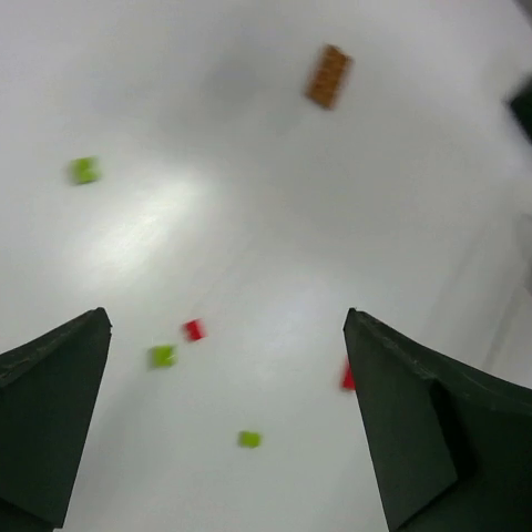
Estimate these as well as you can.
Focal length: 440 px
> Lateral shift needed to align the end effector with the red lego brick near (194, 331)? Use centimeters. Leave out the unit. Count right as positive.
-3.3
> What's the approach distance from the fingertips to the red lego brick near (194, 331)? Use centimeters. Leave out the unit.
10.5
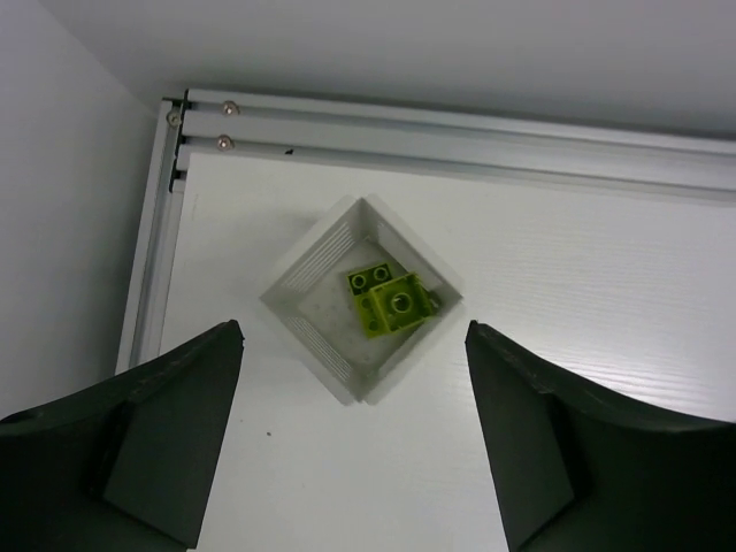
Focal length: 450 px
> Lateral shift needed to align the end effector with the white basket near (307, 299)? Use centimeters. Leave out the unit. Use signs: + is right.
-4.0
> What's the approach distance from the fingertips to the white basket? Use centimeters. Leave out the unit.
11.8
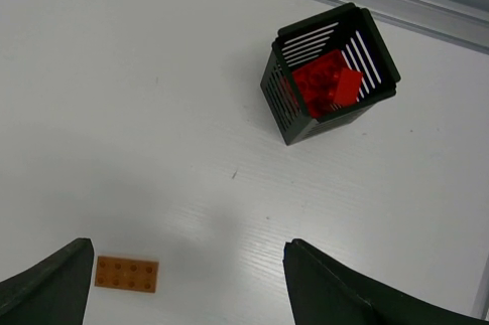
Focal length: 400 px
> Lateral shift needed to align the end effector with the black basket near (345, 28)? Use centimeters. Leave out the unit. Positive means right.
+13.9
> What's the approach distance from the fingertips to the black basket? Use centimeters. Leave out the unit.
25.5
